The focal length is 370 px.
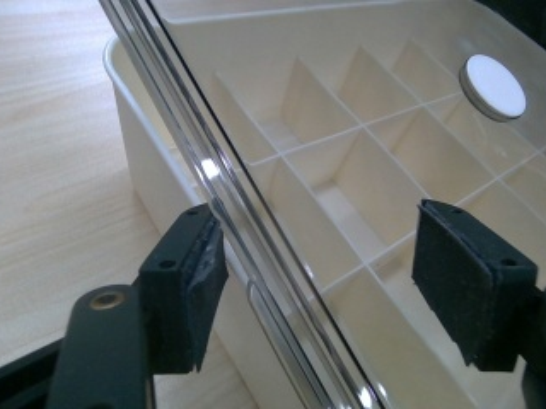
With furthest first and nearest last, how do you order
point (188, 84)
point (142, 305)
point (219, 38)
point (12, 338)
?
point (219, 38)
point (12, 338)
point (188, 84)
point (142, 305)

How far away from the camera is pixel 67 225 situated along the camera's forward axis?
0.594 feet

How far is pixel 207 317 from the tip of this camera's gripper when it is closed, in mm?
46

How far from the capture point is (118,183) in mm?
201

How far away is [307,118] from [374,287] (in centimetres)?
12.4

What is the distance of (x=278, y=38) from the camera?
0.208 metres

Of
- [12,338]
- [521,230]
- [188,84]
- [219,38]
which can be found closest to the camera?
[188,84]

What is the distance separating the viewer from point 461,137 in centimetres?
26.8

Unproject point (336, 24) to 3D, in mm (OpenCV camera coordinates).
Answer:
(40, -112, 227)

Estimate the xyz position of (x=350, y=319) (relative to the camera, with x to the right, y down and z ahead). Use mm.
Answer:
(36, 53, 169)

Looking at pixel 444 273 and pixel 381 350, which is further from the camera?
pixel 381 350

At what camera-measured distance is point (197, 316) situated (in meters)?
0.075

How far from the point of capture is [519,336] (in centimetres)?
7.0

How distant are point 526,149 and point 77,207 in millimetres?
280

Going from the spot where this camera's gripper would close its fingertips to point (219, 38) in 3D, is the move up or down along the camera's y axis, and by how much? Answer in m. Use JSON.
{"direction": "up", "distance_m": 0.090}

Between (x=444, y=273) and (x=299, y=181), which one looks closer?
(x=444, y=273)

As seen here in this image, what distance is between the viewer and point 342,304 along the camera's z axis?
169mm

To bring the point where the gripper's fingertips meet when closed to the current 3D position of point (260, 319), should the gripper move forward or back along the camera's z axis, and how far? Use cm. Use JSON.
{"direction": "back", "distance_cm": 3.0}

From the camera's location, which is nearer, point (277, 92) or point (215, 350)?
point (215, 350)

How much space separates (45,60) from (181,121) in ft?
0.661

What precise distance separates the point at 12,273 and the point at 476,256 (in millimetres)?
180

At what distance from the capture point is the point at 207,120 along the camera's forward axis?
0.302ft

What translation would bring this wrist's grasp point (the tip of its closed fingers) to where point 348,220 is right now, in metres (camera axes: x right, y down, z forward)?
(0.033, 0.002, 0.110)

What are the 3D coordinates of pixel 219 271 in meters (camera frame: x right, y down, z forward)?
(-0.013, 0.016, 0.089)

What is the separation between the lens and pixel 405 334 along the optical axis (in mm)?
147

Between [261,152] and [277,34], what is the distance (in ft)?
0.235
